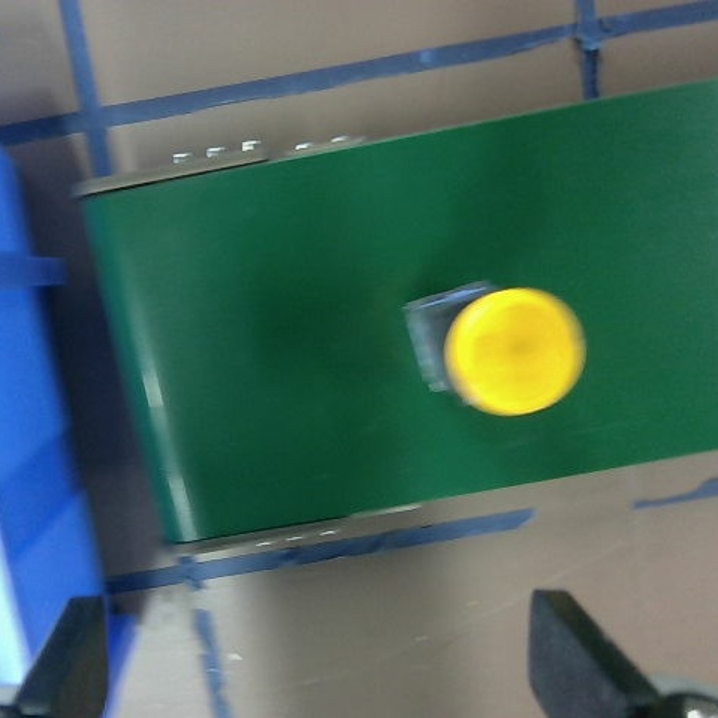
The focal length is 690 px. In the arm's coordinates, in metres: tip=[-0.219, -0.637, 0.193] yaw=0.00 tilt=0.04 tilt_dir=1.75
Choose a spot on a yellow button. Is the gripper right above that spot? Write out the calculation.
Yellow button: at (515, 352)
Where the gripper would land: (293, 477)
Error right in the picture ~ 0.077 m
Error up in the picture ~ 0.054 m
Picture right, in the arm's axes = (cos(yaw), sin(yaw)) = (cos(0.00), sin(0.00)) = (1.000, 0.000)
Picture up, in the arm's axes = (-sin(yaw), cos(yaw)) = (0.000, 1.000)
Move = error right * picture right + error up * picture up = 0.077 * (1.000, 0.000) + 0.054 * (0.000, 1.000) = (0.077, 0.054) m
Target = tip + move = (-0.219, -0.637) + (0.077, 0.054) = (-0.142, -0.583) m
Distance to move = sqrt(0.077**2 + 0.054**2) = 0.094 m
Lined up (within 0.02 m)? 0.094 >= 0.02, so no
